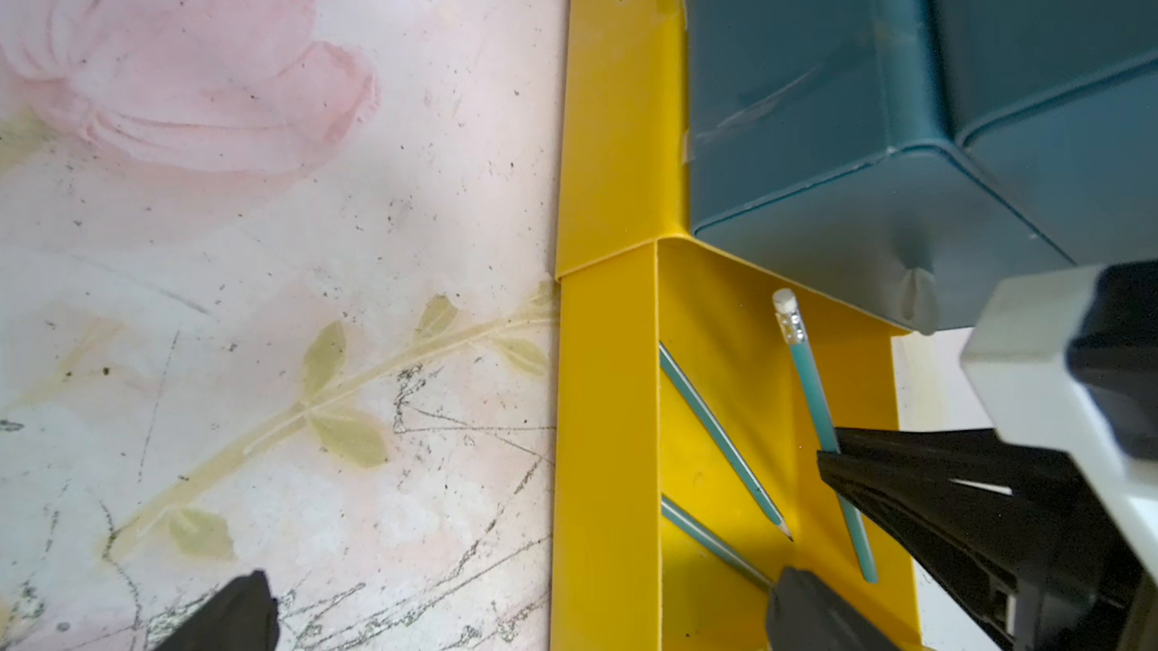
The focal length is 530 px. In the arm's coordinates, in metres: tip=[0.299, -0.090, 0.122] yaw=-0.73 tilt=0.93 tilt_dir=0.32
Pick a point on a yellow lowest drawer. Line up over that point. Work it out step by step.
Yellow lowest drawer: at (657, 618)
Spot straight below the gripper: (348, 547)
Gap right in the picture ~ 0.087 m
Gap up in the picture ~ -0.020 m
Picture right, in the arm's axes = (cos(yaw), sin(yaw)) = (cos(-0.73), sin(-0.73)) = (0.745, -0.667)
Picture up, in the arm's axes = (-sin(yaw), cos(yaw)) = (0.667, 0.745)
Move = gap right * picture right + gap up * picture up = 0.087 * (0.745, -0.667) + (-0.020) * (0.667, 0.745) = (0.051, -0.073) m
Target = tip + move = (0.299, -0.090) + (0.051, -0.073) = (0.350, -0.163) m
Length of the move = sqrt(0.051**2 + (-0.073)**2) = 0.089 m
Lined up before the move (within 0.02 m)? 0.089 >= 0.02, so no
